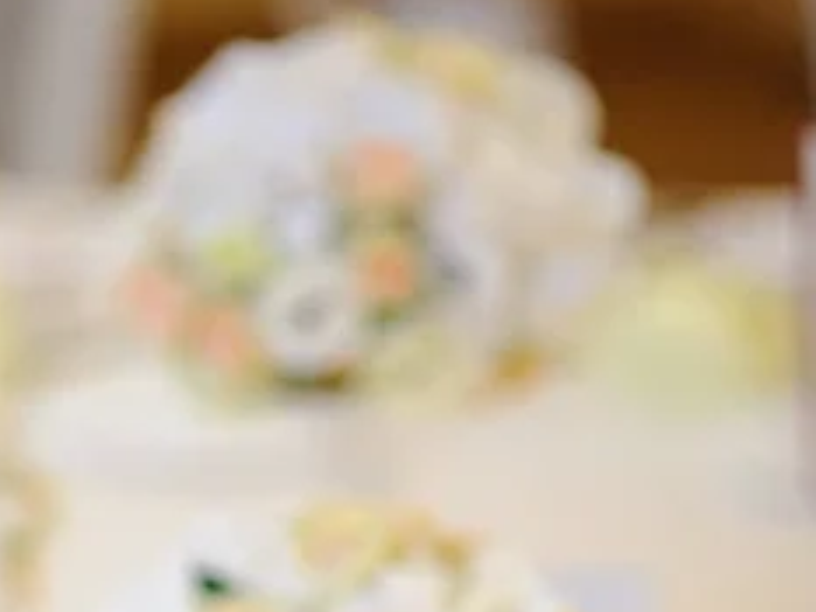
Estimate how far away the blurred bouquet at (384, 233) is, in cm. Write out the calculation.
Edge pixels: (131, 214), (643, 214)
Actual size ~ 20.4 cm
Apparent size = 643 - 131 = 512 px
Focal length ~ 4030 px
Distance = focal length * actual size / apparent size = 4030 * 20.4 / 512 = 160.6 cm
